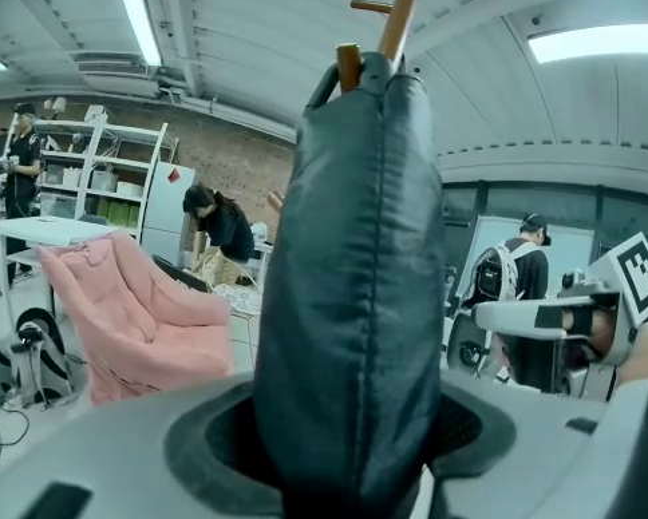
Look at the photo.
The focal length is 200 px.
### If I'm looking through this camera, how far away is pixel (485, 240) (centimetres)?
About 242.9 cm from the camera.

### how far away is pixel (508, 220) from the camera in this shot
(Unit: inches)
About 85.4 in.

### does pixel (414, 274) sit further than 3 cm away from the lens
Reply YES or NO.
YES

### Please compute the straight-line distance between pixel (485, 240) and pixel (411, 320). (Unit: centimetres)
Roughly 333.5 cm in a straight line.

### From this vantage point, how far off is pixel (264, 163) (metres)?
3.109 m from the camera.

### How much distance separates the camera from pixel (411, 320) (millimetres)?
Estimated at 58 mm.

